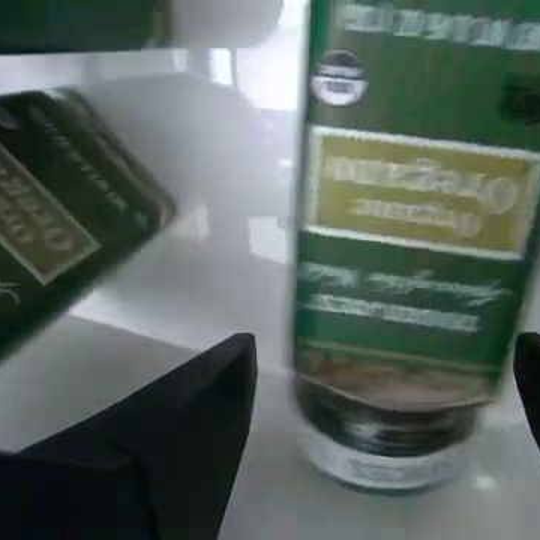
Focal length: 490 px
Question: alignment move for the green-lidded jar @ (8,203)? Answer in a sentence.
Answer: For the TCP to aim directly at the green-lidded jar @ (8,203), the required in-plane correction is 7.3 cm left and 3.7 cm up.

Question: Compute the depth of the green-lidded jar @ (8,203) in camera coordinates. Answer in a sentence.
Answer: The distance between the lens and the green-lidded jar @ (8,203) is 9.2 cm.

